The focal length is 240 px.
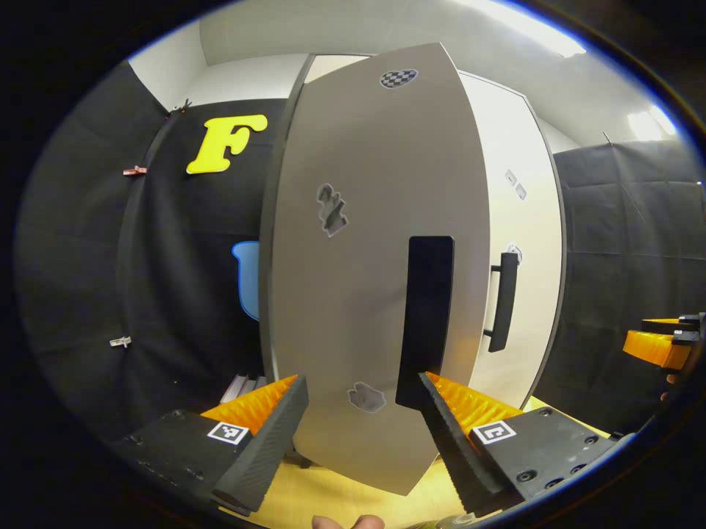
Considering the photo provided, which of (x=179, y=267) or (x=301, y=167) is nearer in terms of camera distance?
(x=301, y=167)

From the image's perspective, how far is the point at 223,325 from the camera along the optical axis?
2.397 ft

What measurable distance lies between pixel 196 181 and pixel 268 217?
2.239ft

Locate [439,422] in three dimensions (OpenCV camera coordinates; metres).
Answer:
(0.041, 0.087, 0.084)

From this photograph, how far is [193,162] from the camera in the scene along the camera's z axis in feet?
2.23

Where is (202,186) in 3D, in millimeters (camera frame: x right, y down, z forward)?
(-562, -331, 701)

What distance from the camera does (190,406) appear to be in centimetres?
64.4

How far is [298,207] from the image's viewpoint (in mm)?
272

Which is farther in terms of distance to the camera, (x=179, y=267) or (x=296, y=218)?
(x=179, y=267)

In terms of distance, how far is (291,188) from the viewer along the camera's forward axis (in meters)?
0.28

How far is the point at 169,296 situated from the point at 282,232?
2.352 feet

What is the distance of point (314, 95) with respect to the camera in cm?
27.2

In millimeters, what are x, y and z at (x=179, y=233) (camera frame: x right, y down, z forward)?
(-634, -131, 678)

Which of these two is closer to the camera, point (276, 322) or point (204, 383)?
point (276, 322)

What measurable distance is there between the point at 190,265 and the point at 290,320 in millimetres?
658

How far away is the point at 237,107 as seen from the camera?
0.73 m

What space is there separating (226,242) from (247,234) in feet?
0.28

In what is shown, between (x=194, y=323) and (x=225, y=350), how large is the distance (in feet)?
0.53

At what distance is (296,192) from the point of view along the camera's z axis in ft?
0.90

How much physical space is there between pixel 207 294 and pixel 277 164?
0.65m

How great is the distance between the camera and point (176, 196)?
66.4cm
